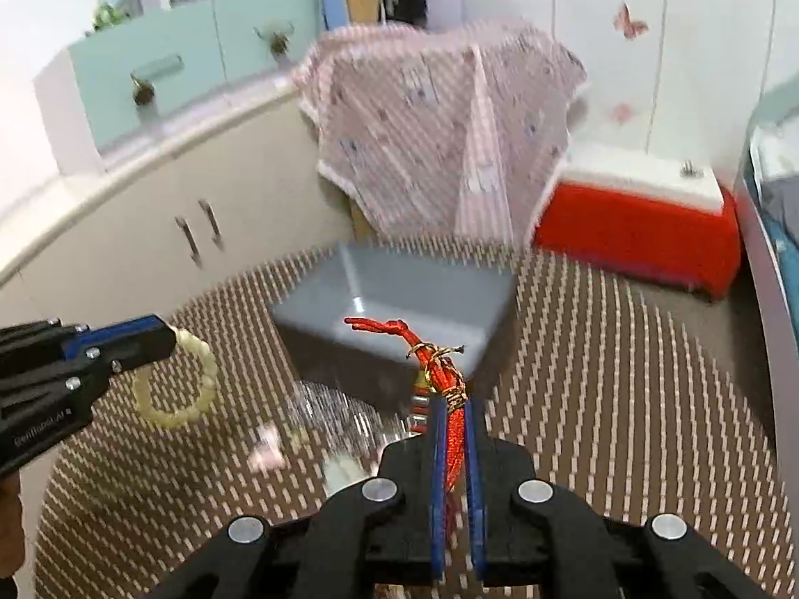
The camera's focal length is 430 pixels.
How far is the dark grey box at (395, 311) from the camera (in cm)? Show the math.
Actual span ≈ 11.3 cm
Edges: (378, 408), (406, 253)
Span in pixels = √((406 − 378)² + (408 − 253)²) = 158 px
Depth = focal length × actual span / span in pixels = 430 × 11.3 / 158 = 30.8 cm
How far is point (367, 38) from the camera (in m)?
1.012
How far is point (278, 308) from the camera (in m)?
0.271
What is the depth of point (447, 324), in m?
0.335
